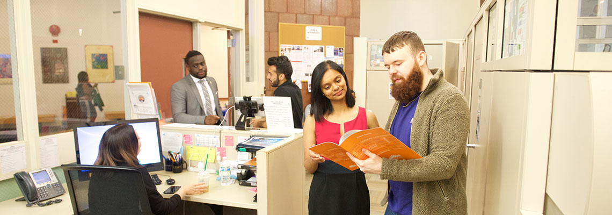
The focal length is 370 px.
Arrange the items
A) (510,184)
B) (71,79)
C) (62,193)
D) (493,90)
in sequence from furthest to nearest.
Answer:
(71,79) > (62,193) > (493,90) > (510,184)

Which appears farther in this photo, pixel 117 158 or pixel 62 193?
pixel 62 193

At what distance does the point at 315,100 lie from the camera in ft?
6.14

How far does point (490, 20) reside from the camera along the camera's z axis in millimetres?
1919

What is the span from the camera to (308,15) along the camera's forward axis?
542cm

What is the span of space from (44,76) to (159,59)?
4.13ft

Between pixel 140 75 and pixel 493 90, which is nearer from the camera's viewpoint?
pixel 493 90

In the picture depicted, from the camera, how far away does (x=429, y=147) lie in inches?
49.1

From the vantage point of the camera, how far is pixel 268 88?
5379mm

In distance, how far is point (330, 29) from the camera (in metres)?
5.48

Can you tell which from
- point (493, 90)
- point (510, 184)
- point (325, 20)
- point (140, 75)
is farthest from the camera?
point (325, 20)

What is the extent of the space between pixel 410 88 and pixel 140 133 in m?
1.83

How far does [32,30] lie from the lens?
2414mm

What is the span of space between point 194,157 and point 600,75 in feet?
8.17

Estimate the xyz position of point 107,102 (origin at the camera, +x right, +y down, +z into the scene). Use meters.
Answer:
(-1.66, -0.04, 3.08)

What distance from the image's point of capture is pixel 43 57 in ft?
8.17

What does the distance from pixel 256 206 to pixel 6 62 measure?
1798 millimetres

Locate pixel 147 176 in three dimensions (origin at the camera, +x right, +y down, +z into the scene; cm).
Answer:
(-79, 34, 183)

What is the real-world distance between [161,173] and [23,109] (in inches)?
37.3

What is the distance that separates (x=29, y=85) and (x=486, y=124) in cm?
272

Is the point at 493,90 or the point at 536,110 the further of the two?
the point at 493,90

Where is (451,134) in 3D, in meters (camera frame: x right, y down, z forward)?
(0.45, 0.08, 1.15)

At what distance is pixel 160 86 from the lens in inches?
148
